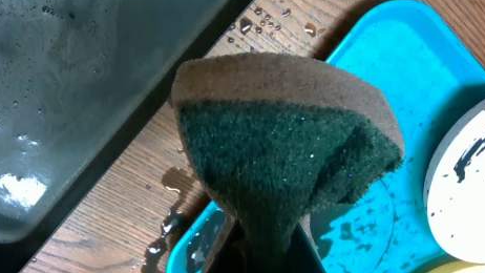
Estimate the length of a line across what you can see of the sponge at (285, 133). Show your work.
Real span ≈ 4.3 cm
Endpoints: (204, 185), (364, 83)
Span in pixels = sqrt((364 - 204)^2 + (185 - 83)^2) = 190 px
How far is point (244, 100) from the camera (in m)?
0.069
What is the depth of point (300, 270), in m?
0.064
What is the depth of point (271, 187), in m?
0.070
